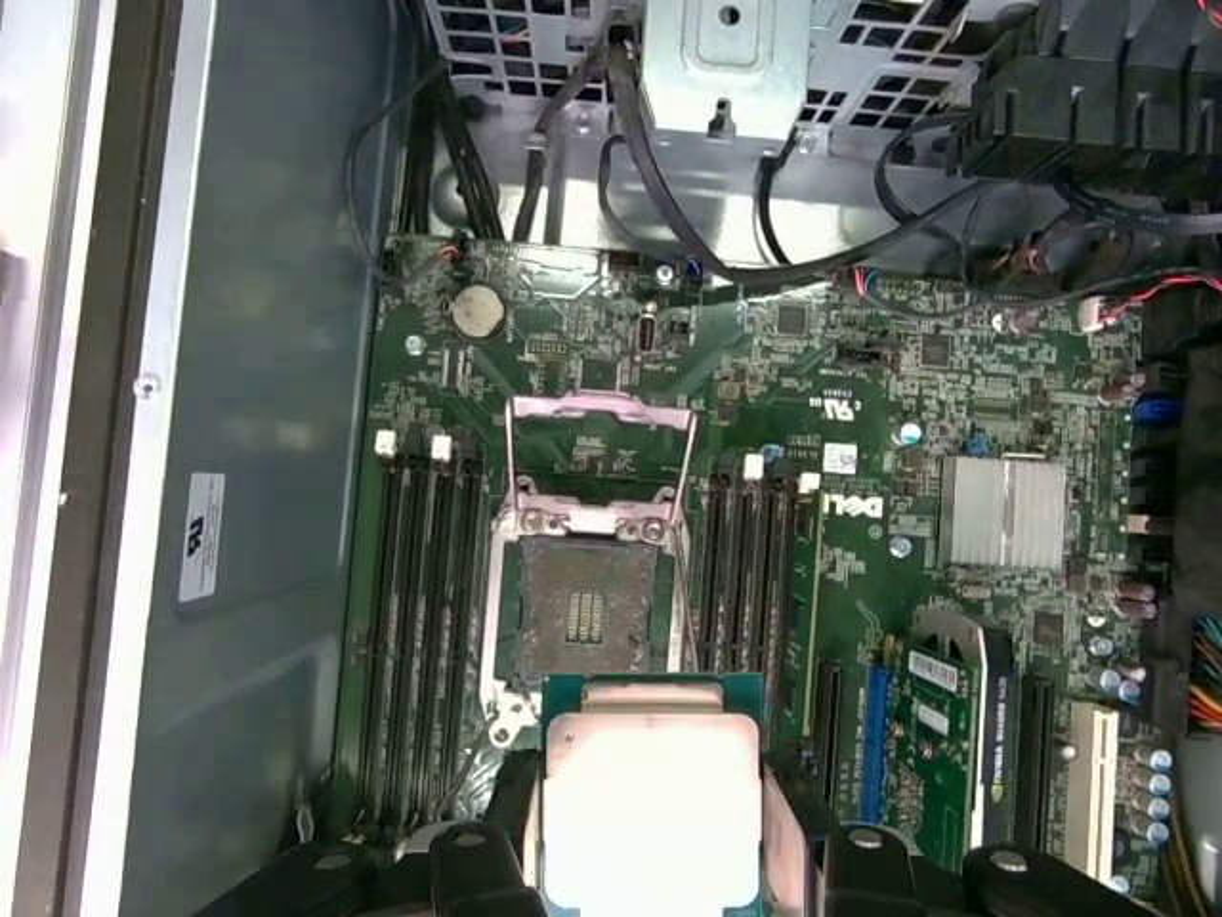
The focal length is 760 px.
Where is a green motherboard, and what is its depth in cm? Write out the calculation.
Pixel: (812, 453)
Opposite edges: (354, 533), (1112, 580)
Size in the image = √((1112 − 354)² + (580 − 533)²) = 759 px
Physical size ≈ 29.8 cm
Distance = focal length × physical size / size in the image = 760 × 29.8 / 759 = 29.8 cm
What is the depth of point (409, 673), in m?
0.286
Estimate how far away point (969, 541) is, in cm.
28.7
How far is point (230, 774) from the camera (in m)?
0.207
